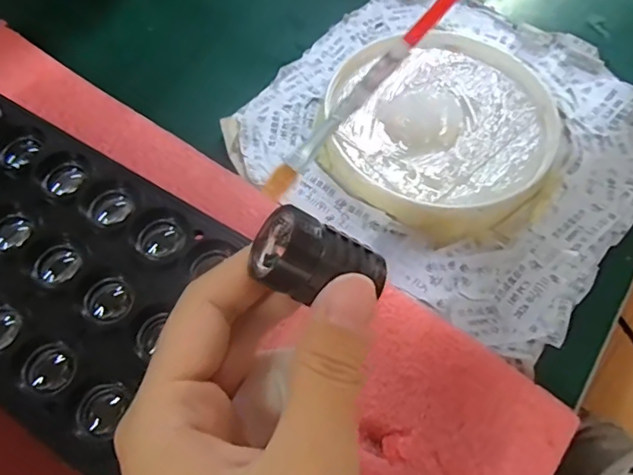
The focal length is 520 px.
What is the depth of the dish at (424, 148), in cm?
27.8
